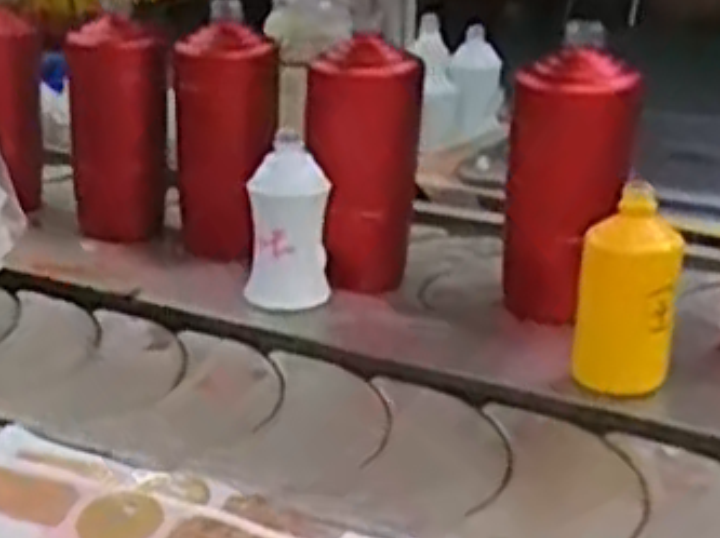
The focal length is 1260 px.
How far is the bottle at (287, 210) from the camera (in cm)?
88.8
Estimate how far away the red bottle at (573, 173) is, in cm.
87.0
